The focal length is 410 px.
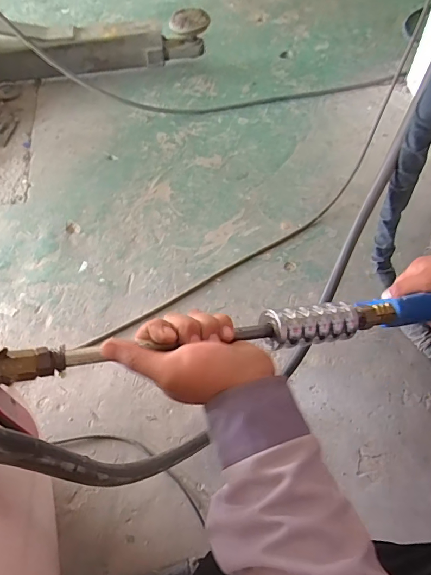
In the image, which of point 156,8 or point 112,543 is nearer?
point 112,543

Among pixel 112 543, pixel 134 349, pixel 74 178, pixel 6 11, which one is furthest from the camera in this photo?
pixel 6 11

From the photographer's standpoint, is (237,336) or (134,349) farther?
(237,336)

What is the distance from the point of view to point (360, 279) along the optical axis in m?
0.940

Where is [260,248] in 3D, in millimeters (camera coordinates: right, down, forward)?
(109, -90, 1027)

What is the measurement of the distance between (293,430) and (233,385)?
5.9 centimetres

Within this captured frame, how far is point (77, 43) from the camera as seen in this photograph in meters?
1.417

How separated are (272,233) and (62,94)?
91.1 cm

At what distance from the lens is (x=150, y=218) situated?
111.0 centimetres

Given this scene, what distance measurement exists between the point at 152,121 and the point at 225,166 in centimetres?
31.8

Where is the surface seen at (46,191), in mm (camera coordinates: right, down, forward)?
(-466, -258, 1179)

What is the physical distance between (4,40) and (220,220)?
0.961m

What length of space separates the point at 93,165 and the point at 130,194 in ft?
0.570

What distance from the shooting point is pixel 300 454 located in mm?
295

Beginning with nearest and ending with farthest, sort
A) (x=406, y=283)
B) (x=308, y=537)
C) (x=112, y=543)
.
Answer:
(x=308, y=537) → (x=406, y=283) → (x=112, y=543)

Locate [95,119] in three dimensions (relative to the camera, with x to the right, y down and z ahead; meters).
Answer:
(-0.378, -0.523, 1.377)

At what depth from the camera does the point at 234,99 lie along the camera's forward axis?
1.415m

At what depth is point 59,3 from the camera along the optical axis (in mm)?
1924

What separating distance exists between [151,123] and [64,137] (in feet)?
0.884

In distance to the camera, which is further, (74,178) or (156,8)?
(156,8)

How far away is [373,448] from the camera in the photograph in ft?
2.377

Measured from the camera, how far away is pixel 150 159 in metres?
1.246

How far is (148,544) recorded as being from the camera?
0.636 meters
